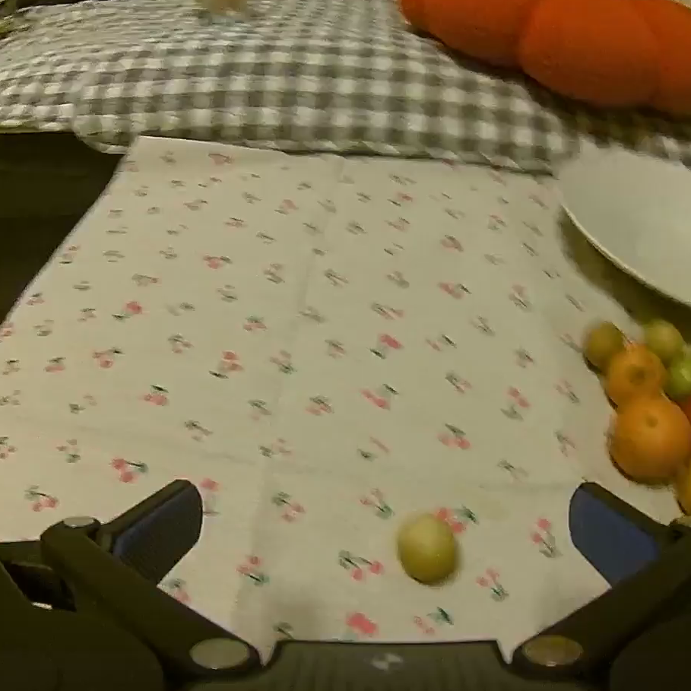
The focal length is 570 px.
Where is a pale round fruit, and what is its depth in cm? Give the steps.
Location: (429, 554)
Endpoints: (401, 562), (454, 535)
Size in the image = sqrt((454 - 401)^2 + (562 - 535)^2) = 59 px
Physical size ≈ 2.3 cm
Depth = focal length * physical size / size in the image = 570 * 2.3 / 59 = 22.2 cm
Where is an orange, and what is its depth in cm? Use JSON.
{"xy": [652, 434], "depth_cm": 24.1}
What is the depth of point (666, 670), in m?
0.052
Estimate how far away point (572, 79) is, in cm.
41.5
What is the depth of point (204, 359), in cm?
28.8
